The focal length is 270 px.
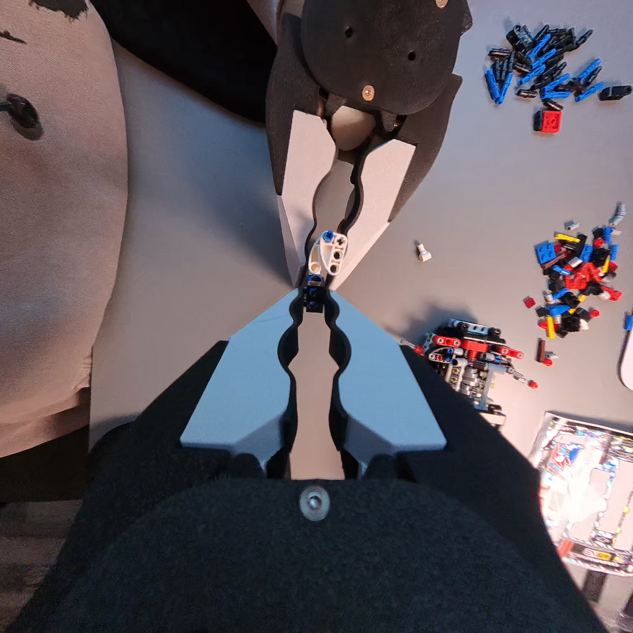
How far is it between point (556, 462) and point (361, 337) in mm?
353

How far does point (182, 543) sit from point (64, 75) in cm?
27.2

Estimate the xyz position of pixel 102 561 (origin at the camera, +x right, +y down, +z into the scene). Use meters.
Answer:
(-0.034, 0.039, 0.043)

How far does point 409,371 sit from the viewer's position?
0.084 m

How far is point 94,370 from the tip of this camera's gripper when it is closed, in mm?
234

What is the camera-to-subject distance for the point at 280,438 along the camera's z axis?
7.2 centimetres

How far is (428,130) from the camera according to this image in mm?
139

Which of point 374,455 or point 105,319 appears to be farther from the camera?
point 105,319

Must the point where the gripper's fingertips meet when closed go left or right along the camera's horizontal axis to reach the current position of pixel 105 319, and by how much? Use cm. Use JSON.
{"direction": "left", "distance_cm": 19.0}

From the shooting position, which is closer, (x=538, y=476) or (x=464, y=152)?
(x=464, y=152)

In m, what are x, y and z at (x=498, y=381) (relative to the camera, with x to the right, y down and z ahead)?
(0.193, 0.069, 0.281)

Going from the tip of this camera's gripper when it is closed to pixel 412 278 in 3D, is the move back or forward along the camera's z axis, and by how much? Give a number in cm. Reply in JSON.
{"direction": "forward", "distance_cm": 10.5}

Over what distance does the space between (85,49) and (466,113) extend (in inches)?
11.78

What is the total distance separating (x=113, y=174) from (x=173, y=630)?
0.271 m

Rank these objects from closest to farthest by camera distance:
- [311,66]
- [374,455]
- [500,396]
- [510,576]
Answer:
[510,576] → [374,455] → [311,66] → [500,396]

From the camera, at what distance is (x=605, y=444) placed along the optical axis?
0.289m

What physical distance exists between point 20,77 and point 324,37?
17.9 cm

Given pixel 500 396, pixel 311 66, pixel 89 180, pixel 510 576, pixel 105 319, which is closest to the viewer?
pixel 510 576

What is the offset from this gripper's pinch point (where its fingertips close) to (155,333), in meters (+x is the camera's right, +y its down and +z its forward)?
(-0.149, 0.030, 0.093)

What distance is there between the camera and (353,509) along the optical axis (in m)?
0.049

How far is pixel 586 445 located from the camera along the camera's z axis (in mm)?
290

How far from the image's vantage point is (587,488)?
0.294 metres

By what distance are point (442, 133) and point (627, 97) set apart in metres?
0.271

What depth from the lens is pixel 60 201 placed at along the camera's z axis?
0.178 meters

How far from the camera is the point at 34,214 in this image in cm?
16.4

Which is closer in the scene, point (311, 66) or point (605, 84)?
point (311, 66)

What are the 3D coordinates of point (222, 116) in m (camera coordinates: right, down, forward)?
(-0.079, -0.169, 0.224)
